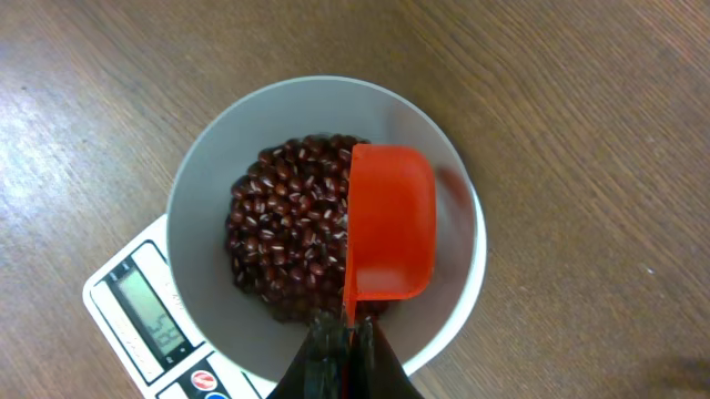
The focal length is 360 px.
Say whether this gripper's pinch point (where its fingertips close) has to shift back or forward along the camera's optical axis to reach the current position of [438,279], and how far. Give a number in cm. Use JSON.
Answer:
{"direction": "forward", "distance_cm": 5.7}

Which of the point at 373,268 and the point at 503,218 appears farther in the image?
the point at 503,218

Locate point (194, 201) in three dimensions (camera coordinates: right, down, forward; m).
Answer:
(-0.065, 0.001, 0.149)

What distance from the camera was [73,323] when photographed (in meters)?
0.229

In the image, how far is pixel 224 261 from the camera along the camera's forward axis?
0.533 ft

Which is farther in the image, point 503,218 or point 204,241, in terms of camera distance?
point 503,218

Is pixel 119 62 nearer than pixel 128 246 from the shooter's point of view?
No

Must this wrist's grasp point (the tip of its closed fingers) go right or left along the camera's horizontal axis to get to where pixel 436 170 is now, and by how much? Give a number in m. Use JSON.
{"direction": "right", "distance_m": 0.035}

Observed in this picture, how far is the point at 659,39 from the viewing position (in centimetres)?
21.9

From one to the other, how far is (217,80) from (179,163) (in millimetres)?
60

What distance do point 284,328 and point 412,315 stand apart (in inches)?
2.32

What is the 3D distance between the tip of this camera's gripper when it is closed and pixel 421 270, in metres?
0.037

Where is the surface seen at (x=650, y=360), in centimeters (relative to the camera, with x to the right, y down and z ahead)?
(17.0, 9.2, 20.3)

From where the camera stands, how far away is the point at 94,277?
0.702ft

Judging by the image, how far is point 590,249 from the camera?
0.692 ft

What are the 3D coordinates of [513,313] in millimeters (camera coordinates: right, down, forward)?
(95, 67, 211)

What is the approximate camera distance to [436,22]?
0.230m

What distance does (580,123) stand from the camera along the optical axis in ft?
0.715

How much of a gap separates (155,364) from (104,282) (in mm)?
57

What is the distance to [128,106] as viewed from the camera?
0.784 ft

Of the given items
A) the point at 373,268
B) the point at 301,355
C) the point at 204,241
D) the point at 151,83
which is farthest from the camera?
the point at 151,83

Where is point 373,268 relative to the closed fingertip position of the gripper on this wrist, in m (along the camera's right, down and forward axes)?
(0.007, -0.011, 0.027)

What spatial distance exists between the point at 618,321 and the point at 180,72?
0.312m

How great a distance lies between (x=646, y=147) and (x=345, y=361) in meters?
0.238

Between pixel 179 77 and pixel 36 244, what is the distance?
14.5 centimetres

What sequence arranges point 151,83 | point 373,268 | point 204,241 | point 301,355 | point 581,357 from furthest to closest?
point 151,83, point 581,357, point 204,241, point 373,268, point 301,355

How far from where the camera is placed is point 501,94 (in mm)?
223
